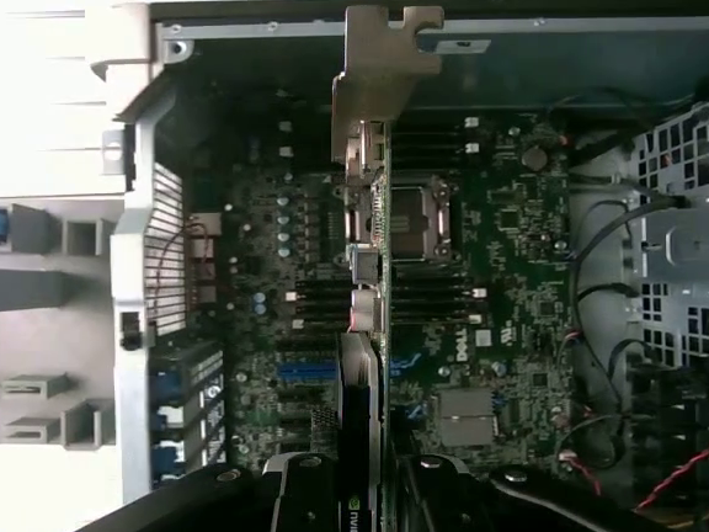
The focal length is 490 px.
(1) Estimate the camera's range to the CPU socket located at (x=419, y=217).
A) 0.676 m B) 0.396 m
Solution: B
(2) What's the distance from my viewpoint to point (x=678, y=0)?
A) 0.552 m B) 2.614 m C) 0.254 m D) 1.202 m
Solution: C
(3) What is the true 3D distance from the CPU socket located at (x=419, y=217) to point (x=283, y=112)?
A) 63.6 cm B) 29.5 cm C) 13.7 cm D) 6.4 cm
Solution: C
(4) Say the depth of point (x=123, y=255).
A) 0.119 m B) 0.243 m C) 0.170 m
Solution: B
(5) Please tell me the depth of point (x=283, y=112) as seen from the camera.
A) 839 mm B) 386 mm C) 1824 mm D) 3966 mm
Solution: B
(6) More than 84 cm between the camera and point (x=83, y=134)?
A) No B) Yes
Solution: A
